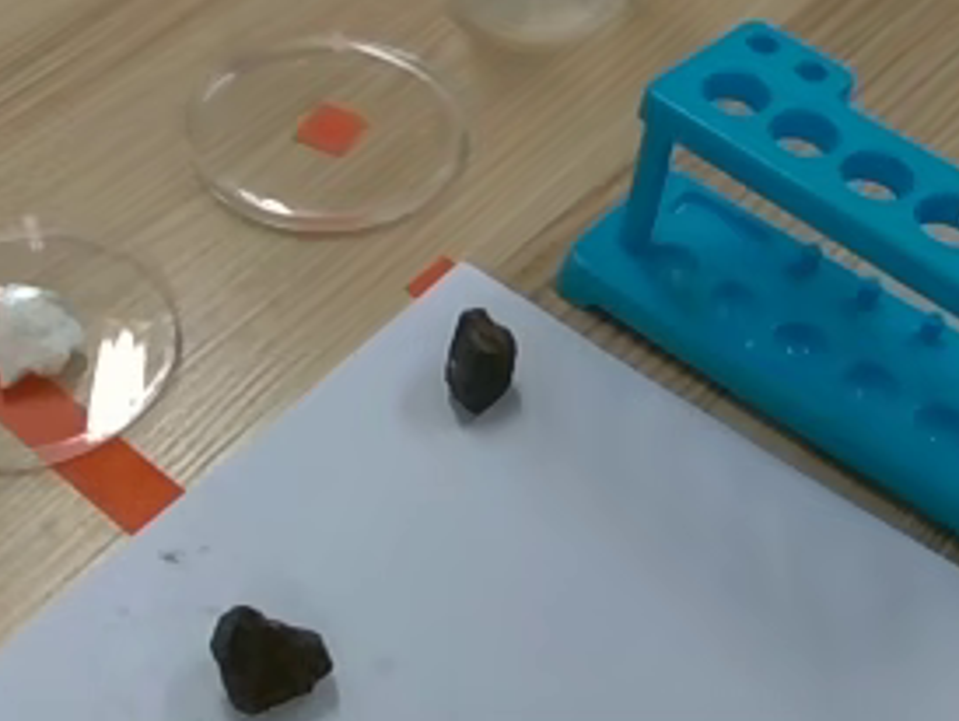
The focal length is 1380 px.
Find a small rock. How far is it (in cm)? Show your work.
Position in the image: (271, 663)
Edge pixels: (251, 608), (289, 702)
Size in pixels = sqrt((289 - 251)**2 + (702 - 608)**2) = 101 px
Actual size ~ 2.5 cm
Depth = focal length * actual size / size in pixels = 1380 * 2.5 / 101 = 34.2 cm
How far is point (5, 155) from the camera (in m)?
0.459
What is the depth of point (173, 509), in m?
0.372
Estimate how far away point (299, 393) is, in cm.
39.6
